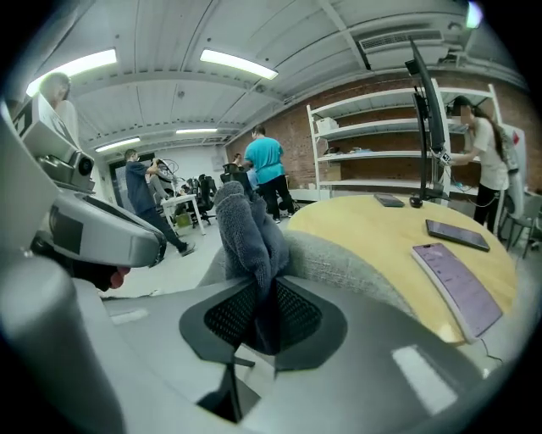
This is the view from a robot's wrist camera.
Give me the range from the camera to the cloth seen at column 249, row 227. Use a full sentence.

The camera is separated from the cloth seen at column 249, row 227 by 9.7 centimeters.

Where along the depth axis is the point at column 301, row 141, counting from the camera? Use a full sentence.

From where the picture was taken, the point at column 301, row 141 is about 279.2 centimeters away.

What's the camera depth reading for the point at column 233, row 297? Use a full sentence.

The depth of the point at column 233, row 297 is 7.2 centimeters.

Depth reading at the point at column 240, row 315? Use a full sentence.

Seen from the camera, the point at column 240, row 315 lies at a depth of 7.7 centimeters.

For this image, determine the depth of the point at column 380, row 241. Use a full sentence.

Measured from the camera, the point at column 380, row 241 is 19.1 centimeters away.

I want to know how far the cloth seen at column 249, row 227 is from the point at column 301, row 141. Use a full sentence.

From the cloth seen at column 249, row 227 to the point at column 301, row 141 it is 328.1 centimeters.

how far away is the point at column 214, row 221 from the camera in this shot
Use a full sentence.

The camera is separated from the point at column 214, row 221 by 290.4 centimeters.

